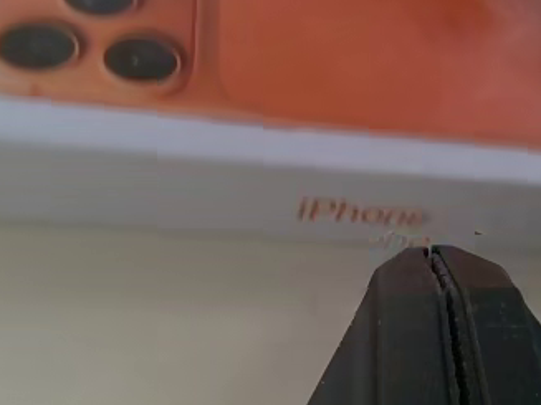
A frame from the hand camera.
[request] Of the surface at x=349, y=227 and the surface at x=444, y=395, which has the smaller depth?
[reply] The surface at x=444, y=395.
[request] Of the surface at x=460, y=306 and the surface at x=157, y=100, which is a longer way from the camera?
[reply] The surface at x=157, y=100.
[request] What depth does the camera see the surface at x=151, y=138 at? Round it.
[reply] 5 inches.
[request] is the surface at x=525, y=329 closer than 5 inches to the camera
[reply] Yep.
